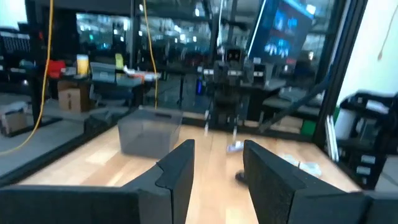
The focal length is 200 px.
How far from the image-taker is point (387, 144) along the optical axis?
0.737 metres

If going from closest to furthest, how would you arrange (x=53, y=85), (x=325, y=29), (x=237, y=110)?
(x=237, y=110) → (x=325, y=29) → (x=53, y=85)

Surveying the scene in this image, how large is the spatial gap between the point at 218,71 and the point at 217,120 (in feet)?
0.771

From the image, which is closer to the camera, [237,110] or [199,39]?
[237,110]

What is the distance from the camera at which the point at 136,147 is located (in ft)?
1.700

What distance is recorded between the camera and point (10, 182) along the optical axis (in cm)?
36.3

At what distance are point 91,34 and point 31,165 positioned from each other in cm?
338.7

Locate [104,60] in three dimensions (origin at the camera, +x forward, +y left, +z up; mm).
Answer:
(2312, 1108, 623)

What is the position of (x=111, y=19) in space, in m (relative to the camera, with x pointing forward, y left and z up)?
(3.101, 1.375, 1.465)

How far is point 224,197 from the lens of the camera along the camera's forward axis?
407 mm

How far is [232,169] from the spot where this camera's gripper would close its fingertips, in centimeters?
43.2

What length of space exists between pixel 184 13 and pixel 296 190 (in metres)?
3.144

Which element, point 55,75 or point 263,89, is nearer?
point 263,89

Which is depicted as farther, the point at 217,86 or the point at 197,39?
the point at 197,39

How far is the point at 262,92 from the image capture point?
100.7 cm

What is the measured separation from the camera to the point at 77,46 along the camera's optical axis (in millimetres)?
3193

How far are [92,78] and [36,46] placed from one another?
982 mm

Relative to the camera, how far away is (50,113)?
3.111m

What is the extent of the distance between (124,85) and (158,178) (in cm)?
212.3

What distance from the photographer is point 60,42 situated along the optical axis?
3033mm

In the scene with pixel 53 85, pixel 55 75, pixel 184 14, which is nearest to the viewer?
pixel 55 75

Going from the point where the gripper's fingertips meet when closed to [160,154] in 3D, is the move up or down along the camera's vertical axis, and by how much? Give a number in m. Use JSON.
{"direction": "down", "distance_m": 0.085}

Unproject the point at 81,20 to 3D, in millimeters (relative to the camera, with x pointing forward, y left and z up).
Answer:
(3094, 1848, 1455)

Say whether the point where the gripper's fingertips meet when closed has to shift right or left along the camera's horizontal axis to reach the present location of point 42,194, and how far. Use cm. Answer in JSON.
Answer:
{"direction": "left", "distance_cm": 3.8}

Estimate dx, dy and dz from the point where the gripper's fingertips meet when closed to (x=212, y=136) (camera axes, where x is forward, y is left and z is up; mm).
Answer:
(622, -32, -60)

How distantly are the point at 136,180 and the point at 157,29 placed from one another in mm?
3221

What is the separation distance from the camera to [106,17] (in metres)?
3.094
